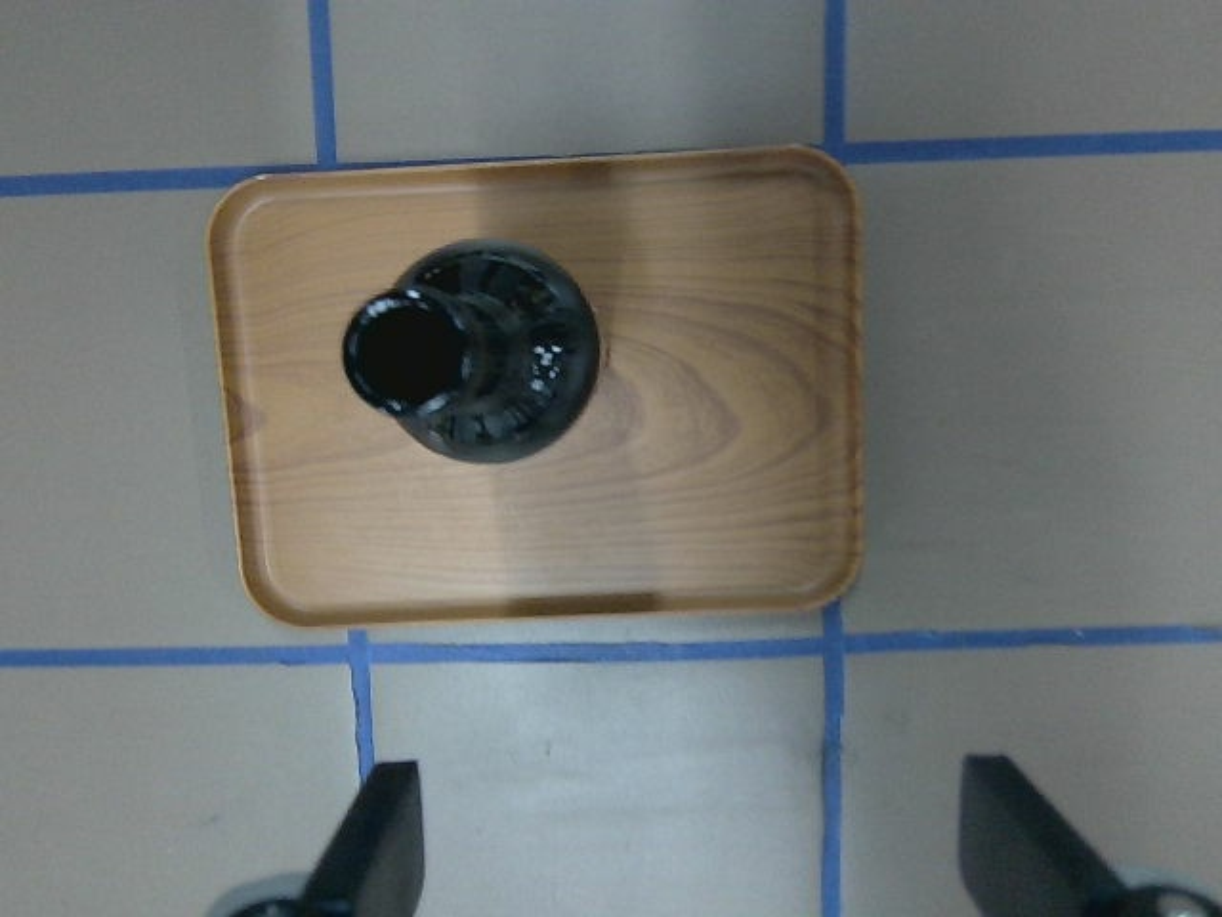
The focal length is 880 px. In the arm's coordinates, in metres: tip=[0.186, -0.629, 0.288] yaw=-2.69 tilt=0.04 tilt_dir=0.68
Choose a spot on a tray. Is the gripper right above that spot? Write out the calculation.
Tray: at (701, 488)
Where the gripper would land: (661, 513)
Error right in the picture ≈ 0.019 m
Error up in the picture ≈ 0.012 m
Picture right, in the arm's axes = (cos(yaw), sin(yaw)) = (cos(-2.69), sin(-2.69)) = (-0.900, -0.436)
Picture up, in the arm's axes = (-sin(yaw), cos(yaw)) = (0.436, -0.900)
Move = error right · picture right + error up · picture up = 0.019 · (-0.900, -0.436) + 0.012 · (0.436, -0.900) = (-0.012, -0.019) m
Goal = tip + move = (0.186, -0.629) + (-0.012, -0.019) = (0.174, -0.648) m
Length of the move = √((-0.012)² + (-0.019)²) = 0.022 m
Lined up (within 0.02 m)? 0.022 ≥ 0.02, so no
